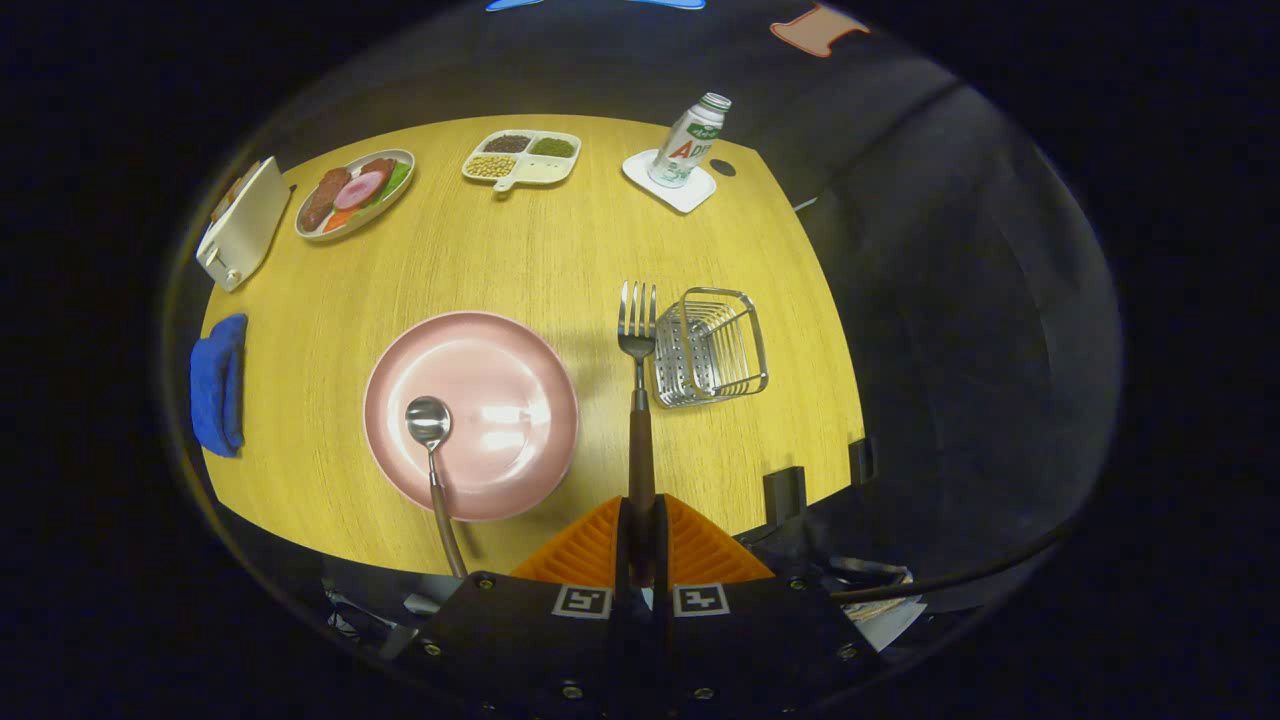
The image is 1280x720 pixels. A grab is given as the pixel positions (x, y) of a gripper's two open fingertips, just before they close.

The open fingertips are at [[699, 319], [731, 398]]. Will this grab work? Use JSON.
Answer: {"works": false, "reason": "slips"}

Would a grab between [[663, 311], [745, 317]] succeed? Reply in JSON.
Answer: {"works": true}

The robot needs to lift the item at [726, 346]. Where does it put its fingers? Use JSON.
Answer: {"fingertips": [[670, 336], [752, 341]]}

